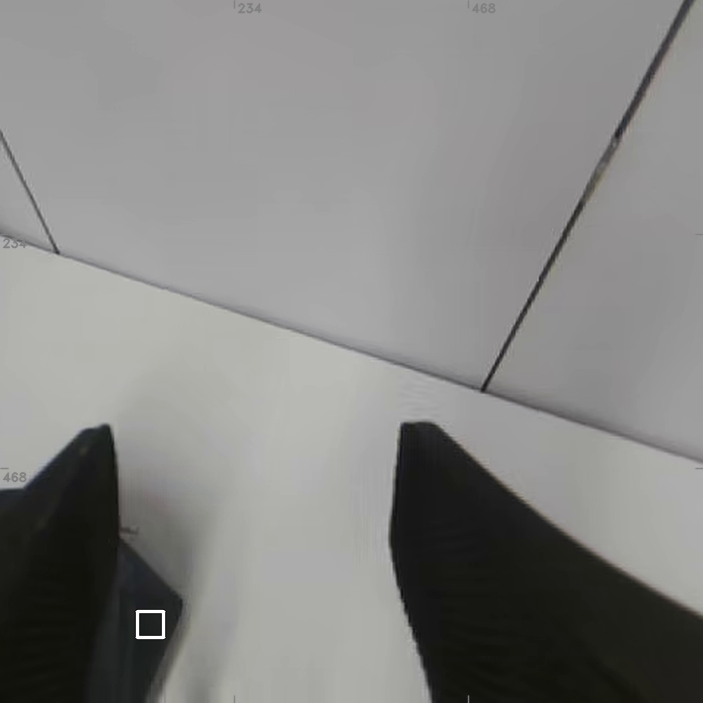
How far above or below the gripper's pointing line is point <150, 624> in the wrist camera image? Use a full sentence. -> The TCP, moving up or down in the tool frame to center on point <150, 624>, needs to go 30.9 cm down.
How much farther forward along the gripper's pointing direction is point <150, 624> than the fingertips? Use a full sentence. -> The remaining forward travel before the fingers are even with point <150, 624> is 25.9 cm.
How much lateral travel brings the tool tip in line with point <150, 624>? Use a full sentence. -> The sideways correction needed to align the end effector with point <150, 624> is 6.6 cm to the left.
